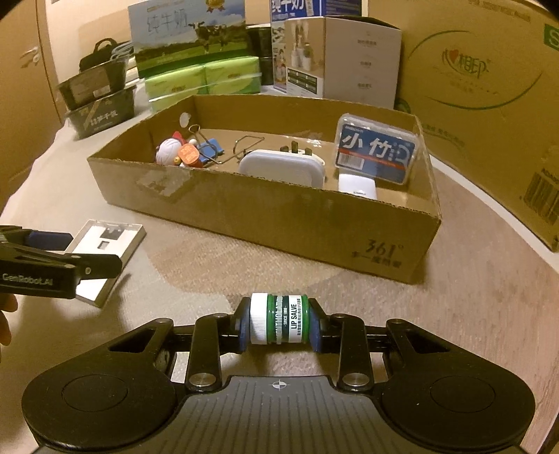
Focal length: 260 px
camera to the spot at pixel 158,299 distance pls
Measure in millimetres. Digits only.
174

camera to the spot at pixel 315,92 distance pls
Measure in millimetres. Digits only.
309

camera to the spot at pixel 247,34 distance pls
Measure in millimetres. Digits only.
489

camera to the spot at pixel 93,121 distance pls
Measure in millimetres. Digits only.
458

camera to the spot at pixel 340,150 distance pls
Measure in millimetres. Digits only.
245

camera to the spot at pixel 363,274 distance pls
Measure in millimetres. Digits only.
185

